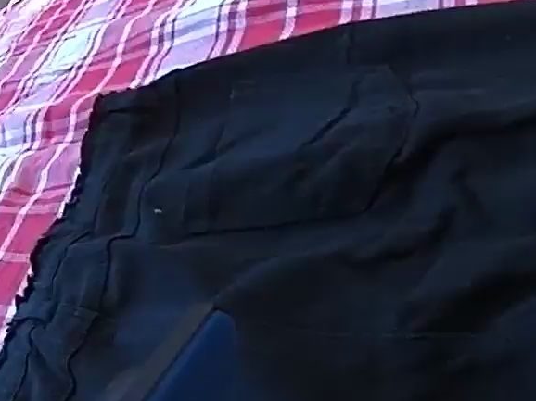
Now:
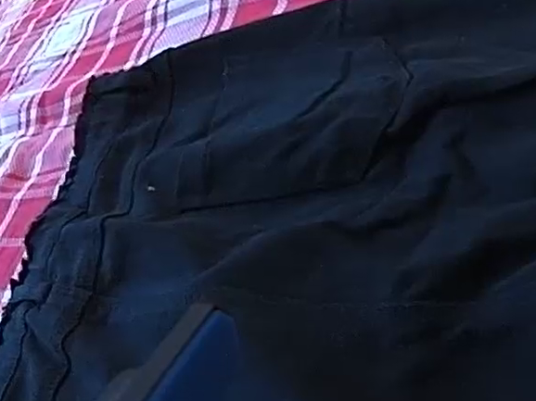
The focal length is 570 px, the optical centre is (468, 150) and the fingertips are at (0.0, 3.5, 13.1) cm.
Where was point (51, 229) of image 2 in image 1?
[57, 247]
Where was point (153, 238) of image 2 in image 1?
[159, 262]
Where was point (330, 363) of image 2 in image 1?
[334, 390]
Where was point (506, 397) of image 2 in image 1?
out of view
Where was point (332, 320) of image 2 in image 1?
[337, 349]
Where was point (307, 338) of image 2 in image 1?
[312, 366]
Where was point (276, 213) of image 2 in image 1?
[282, 241]
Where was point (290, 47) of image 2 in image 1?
[298, 73]
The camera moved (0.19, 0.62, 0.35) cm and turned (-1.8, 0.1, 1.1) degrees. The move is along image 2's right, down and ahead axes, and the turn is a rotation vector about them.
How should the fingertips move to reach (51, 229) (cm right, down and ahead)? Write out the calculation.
Same point in image 1: (57, 247)
Lens distortion: too large to triangulate
Depth ~ 22.7 cm
Right of the camera ~ -20.8 cm
Down from the camera ~ 3.9 cm
From the fingertips = (right, down, depth) - fingertips = (-20.8, 3.9, 22.7) - (0.0, 3.5, 13.1) = (-20.8, 0.4, 9.6) cm
Between the fingers? no
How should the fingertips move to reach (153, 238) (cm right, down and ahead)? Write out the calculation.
Same point in image 1: (159, 262)
Lens distortion: too large to triangulate
Depth ~ 21.5 cm
Right of the camera ~ -13.5 cm
Down from the camera ~ 3.8 cm
From the fingertips = (right, down, depth) - fingertips = (-13.5, 3.8, 21.5) - (0.0, 3.5, 13.1) = (-13.5, 0.3, 8.4) cm
Between the fingers? no
